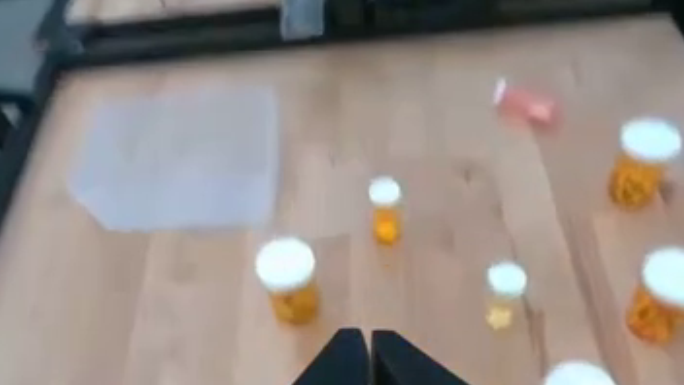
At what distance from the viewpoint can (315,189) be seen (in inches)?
24.01

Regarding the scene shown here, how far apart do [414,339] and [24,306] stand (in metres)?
0.347

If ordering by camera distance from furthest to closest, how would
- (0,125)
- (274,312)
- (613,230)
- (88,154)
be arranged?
(0,125) > (88,154) > (613,230) > (274,312)

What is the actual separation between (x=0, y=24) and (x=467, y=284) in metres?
2.467

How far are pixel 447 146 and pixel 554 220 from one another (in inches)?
5.10

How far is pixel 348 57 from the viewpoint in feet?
2.426

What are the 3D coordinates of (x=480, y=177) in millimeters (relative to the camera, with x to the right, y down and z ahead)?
(130, -12, 603)

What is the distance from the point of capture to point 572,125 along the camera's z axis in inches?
25.19

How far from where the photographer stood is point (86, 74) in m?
0.762

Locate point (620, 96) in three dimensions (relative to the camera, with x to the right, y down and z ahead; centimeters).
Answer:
(28.2, -9.6, 66.2)

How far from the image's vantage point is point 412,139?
25.36 inches

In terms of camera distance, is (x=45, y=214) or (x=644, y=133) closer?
(x=644, y=133)

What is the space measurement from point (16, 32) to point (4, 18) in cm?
12.8

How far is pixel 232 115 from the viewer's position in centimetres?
69.2

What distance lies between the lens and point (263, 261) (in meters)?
0.476

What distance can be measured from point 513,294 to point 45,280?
0.411 m

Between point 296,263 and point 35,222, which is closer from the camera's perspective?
point 296,263

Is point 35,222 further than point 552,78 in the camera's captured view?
No

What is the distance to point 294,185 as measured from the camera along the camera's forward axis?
0.616 metres

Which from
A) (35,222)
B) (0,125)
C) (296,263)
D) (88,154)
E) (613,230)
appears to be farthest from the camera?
(0,125)

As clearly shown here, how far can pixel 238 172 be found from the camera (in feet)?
2.080

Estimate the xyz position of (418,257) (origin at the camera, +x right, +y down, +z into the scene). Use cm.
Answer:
(6.6, 5.7, 54.7)

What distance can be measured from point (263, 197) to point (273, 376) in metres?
0.189
